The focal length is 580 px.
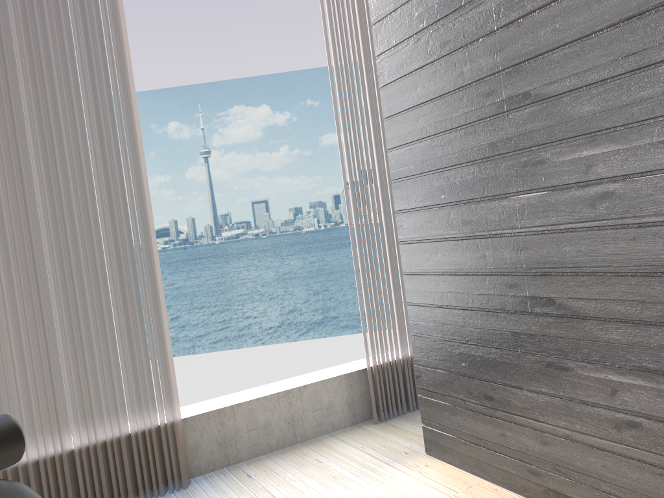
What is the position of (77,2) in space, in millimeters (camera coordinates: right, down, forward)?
(-981, -951, 2217)

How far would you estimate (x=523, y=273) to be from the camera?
1.81 meters

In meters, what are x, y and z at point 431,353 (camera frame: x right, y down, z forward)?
(0.39, 0.41, 2.26)

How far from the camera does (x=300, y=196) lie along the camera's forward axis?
31492 millimetres

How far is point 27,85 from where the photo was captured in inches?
84.9

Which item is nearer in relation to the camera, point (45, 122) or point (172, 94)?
point (45, 122)

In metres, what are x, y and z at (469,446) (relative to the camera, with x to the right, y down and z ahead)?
(0.51, 0.73, 2.14)

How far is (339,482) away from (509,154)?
1.38 meters

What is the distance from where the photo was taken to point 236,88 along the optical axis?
31326mm

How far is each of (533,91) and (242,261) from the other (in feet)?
100

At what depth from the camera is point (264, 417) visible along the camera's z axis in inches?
103

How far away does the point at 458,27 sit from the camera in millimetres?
1913

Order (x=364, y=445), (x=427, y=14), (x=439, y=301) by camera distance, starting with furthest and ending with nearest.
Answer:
(x=364, y=445) > (x=439, y=301) > (x=427, y=14)

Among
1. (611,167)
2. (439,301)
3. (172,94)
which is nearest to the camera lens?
(611,167)

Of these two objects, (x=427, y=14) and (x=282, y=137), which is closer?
(x=427, y=14)

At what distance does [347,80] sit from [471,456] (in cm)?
179

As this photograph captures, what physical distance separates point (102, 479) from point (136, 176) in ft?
3.90

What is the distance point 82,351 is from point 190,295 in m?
30.4

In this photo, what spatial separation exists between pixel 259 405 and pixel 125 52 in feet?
5.26

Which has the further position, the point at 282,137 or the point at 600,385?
the point at 282,137

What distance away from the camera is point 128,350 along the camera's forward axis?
2.27 metres

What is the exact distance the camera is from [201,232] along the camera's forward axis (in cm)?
3163

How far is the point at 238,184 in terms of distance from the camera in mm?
31514
